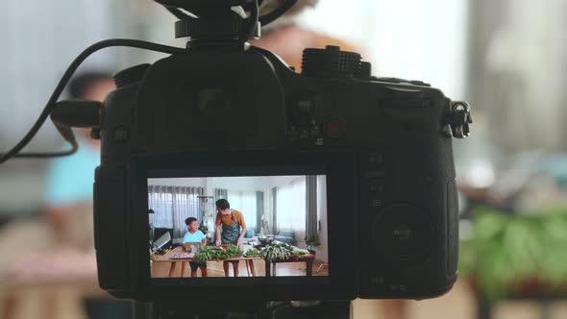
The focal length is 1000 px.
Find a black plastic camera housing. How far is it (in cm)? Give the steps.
Position in the image: (284, 138)
Endpoints: (103, 144), (455, 190)
Size in pixels = √((455 − 103)² + (190 − 144)²) = 355 px
True size ≈ 12.6 cm
Distance = focal length × true size / size in pixels = 1000 × 12.6 / 355 = 35.5 cm
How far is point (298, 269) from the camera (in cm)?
35.1
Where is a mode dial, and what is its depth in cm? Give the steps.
Position in the image: (331, 62)
Endpoints: (302, 61), (360, 64)
Size in pixels = √((360 − 302)² + (64 − 61)²) = 58 px
True size ≈ 2.1 cm
Distance = focal length × true size / size in pixels = 1000 × 2.1 / 58 = 36.2 cm
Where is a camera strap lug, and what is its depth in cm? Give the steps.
Position in the image: (459, 118)
Endpoints: (457, 101), (461, 137)
Size in pixels = √((461 − 457)² + (137 − 101)²) = 36 px
True size ≈ 1.3 cm
Distance = focal length × true size / size in pixels = 1000 × 1.3 / 36 = 36.1 cm
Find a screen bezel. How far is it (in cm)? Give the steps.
Position in the image: (248, 166)
Endpoints: (129, 226), (356, 224)
Size in pixels = √((356 − 129)² + (226 − 224)²) = 227 px
True size ≈ 7.9 cm
Distance = focal length × true size / size in pixels = 1000 × 7.9 / 227 = 34.8 cm
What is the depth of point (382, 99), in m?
0.359
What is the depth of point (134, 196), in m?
0.353
